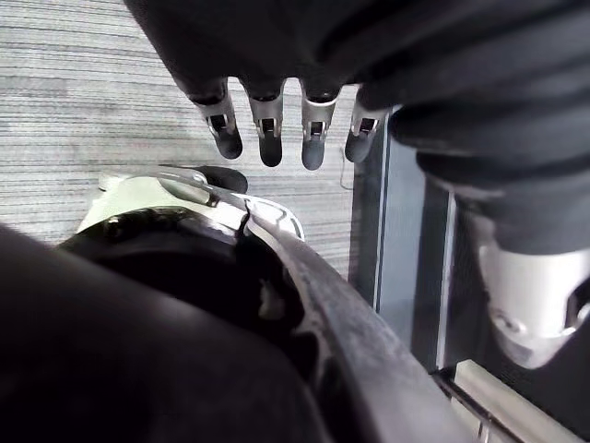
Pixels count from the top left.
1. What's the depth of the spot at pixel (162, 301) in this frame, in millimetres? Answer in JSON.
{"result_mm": 85}
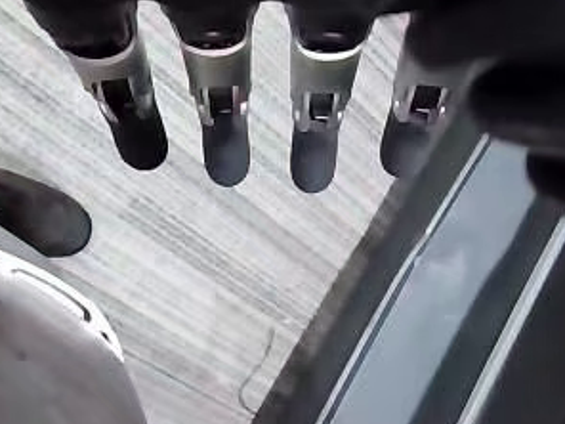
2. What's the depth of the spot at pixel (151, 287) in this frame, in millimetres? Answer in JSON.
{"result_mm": 636}
